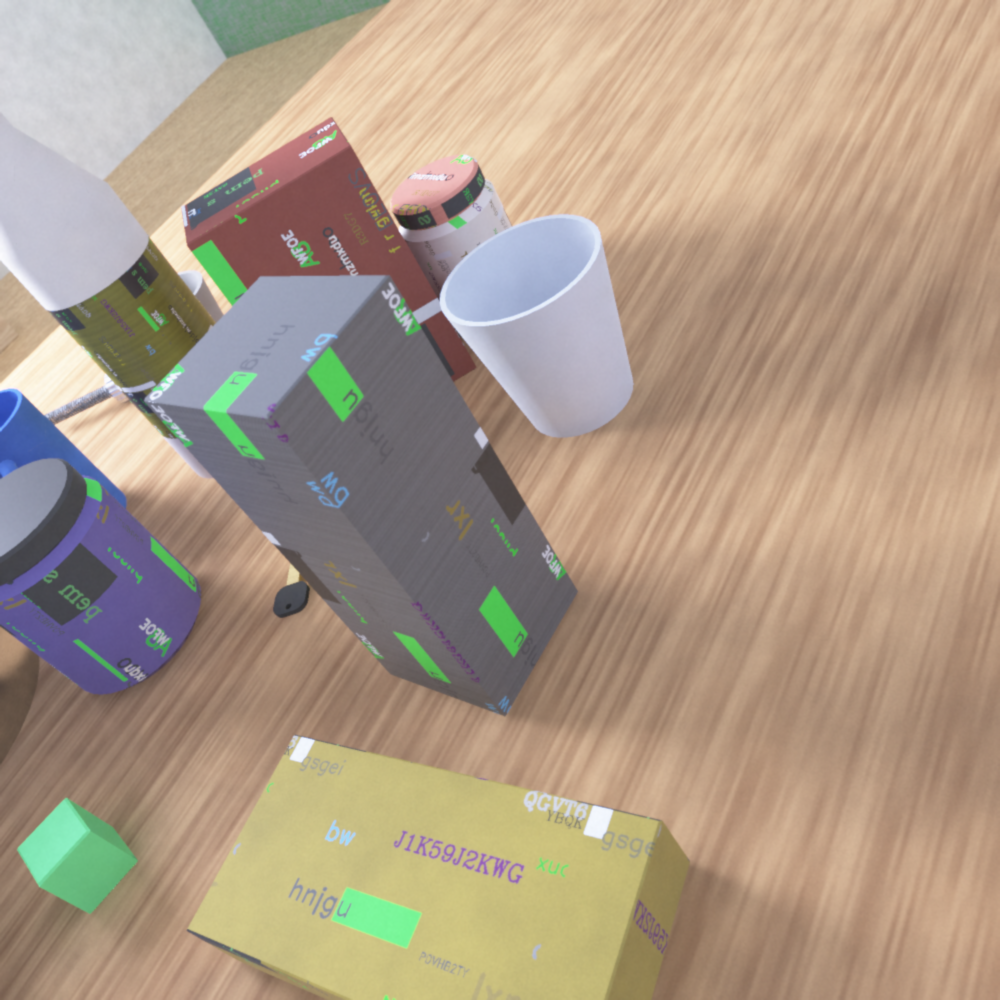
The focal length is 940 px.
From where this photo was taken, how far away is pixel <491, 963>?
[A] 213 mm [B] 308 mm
B
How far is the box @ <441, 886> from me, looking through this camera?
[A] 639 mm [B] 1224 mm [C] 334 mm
C
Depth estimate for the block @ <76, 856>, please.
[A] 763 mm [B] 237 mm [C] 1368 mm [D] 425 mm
D
